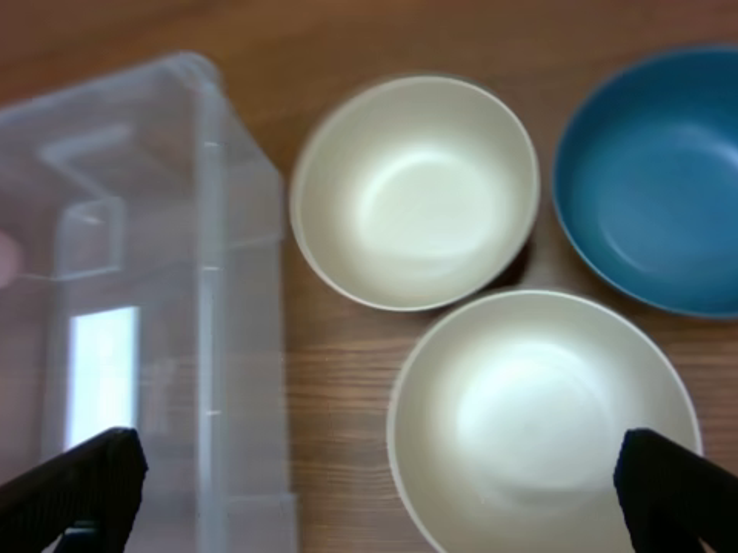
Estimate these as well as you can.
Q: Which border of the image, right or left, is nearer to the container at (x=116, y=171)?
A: left
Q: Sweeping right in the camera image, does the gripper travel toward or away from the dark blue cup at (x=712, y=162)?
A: toward
